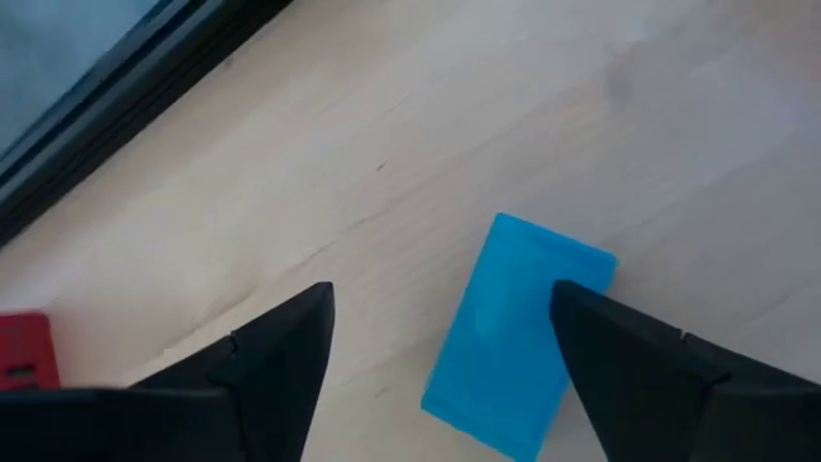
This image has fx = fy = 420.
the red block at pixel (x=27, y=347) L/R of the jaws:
left
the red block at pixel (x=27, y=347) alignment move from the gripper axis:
18.5 centimeters to the left, 6.2 centimeters down
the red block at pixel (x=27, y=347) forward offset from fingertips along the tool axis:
6.2 centimeters
